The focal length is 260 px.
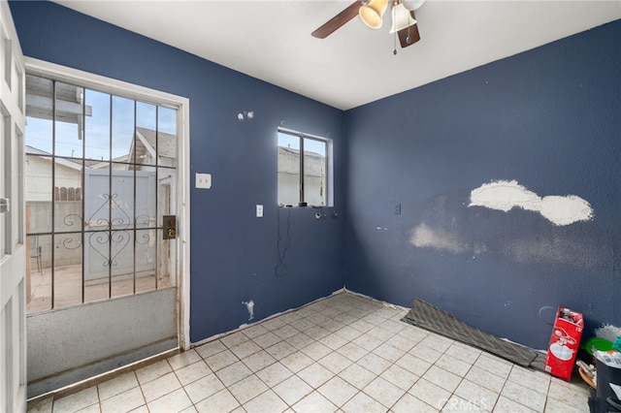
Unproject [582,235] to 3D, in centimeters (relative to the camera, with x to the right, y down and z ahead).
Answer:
(213, 22, 202)

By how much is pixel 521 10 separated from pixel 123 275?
3.48 m

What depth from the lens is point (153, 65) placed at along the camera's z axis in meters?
2.08

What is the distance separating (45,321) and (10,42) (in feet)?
5.46

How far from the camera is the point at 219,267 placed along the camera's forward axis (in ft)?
8.10

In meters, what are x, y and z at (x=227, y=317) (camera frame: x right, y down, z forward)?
(-0.81, 1.09, 2.53)

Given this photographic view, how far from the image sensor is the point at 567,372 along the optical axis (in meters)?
1.87

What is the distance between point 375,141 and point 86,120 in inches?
114

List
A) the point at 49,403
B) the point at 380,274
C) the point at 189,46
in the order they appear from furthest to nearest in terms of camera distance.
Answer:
the point at 380,274
the point at 189,46
the point at 49,403

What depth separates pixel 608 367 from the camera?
4.97 feet

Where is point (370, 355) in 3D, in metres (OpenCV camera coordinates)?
(0.51, 1.27, 2.20)

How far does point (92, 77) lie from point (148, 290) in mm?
1651

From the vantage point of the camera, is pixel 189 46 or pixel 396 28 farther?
pixel 189 46

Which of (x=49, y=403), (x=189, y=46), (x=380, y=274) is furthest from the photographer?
(x=380, y=274)

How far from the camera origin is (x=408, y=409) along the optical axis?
163cm

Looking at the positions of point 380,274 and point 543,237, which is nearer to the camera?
point 543,237

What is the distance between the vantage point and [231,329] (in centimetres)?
255

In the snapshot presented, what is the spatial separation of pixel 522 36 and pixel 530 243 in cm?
171

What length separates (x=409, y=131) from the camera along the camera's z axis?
3027mm

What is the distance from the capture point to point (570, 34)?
80.4 inches

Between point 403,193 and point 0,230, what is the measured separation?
319 centimetres

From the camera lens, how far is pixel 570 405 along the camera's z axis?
1661mm

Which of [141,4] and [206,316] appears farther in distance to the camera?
[206,316]
